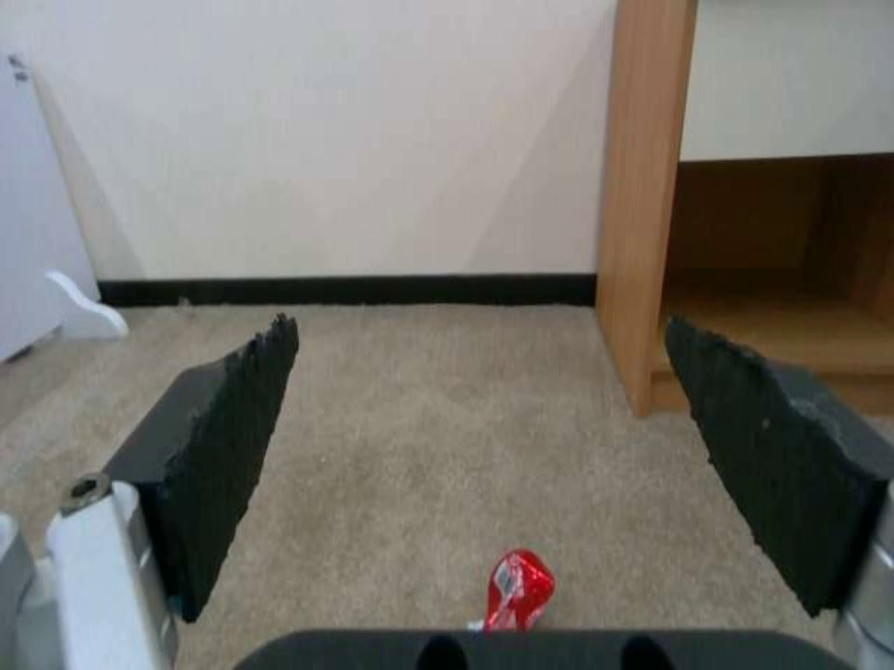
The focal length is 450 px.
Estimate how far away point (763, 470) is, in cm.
9.1
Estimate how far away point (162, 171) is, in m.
0.943
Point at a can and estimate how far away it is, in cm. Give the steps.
Position in the image: (517, 587)
Endpoints: (489, 585), (545, 607)
Span in the image = √((545 − 489)² + (607 − 585)²) = 60 px
True span ≈ 5.7 cm
Distance from the camera = focal length × true span / span in the image = 450 × 5.7 / 60 = 42.8 cm
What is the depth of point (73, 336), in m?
0.947
